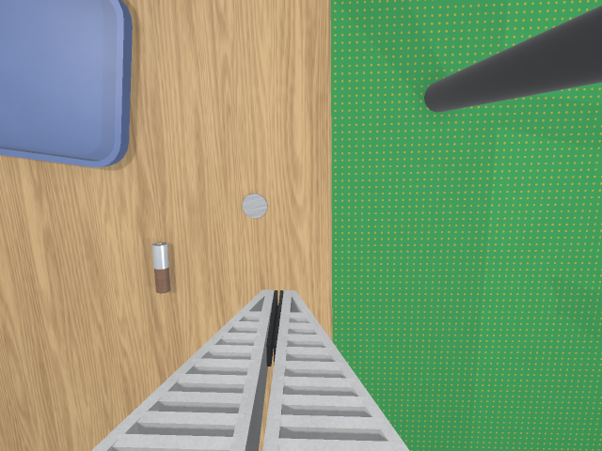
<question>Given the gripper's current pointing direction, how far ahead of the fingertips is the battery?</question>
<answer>0.206 meters</answer>
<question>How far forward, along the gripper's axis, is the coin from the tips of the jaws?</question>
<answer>0.227 meters</answer>
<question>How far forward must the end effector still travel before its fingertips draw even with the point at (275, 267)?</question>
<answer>0.216 meters</answer>
